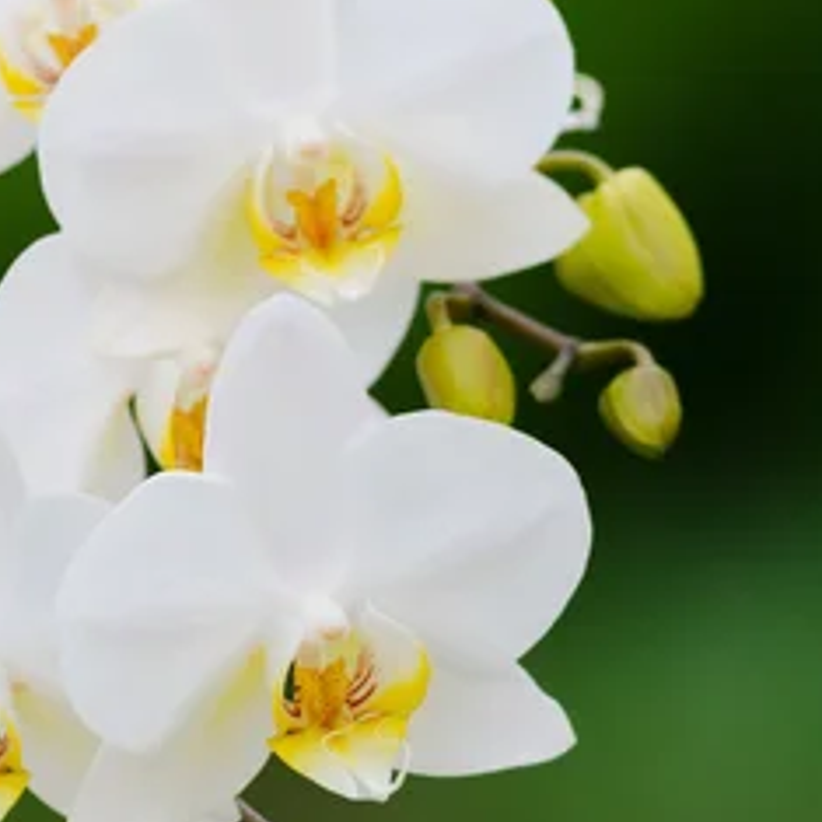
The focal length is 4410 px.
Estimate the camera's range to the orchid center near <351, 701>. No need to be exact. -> 0.68 m
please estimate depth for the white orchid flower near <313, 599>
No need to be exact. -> 0.68 m
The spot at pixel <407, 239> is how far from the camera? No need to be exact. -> 0.71 m
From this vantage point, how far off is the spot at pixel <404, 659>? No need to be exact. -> 0.68 m
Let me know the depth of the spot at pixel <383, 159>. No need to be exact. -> 0.70 m
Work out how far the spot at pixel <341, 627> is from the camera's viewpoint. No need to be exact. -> 0.68 m
